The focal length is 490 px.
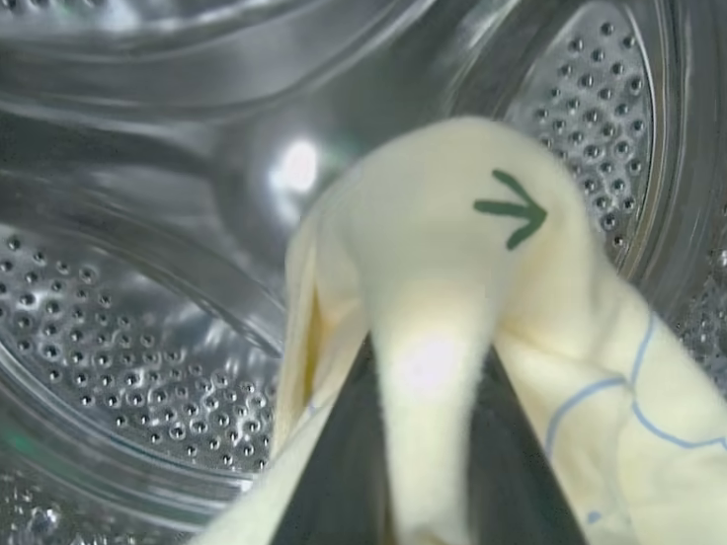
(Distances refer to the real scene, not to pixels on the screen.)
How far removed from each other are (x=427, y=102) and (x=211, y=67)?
10.5cm

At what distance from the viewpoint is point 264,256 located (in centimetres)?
27.2

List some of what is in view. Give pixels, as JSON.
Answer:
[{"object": "cream-yellow garment", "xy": [436, 216]}]

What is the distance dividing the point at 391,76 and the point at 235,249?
123mm

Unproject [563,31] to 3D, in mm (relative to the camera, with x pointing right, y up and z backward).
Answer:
(108, 131, -242)

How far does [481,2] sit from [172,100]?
0.157 meters

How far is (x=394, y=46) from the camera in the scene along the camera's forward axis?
226 millimetres

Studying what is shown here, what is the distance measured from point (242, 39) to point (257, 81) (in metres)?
0.019

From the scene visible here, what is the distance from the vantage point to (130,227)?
270mm

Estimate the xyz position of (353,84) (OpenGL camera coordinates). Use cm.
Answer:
(-0.5, 9.2, -23.2)

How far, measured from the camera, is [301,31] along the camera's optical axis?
0.734 ft

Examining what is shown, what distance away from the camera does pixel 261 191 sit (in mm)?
253

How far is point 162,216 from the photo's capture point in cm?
26.4

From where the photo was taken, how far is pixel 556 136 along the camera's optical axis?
0.267 meters

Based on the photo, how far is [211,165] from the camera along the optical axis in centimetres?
24.9
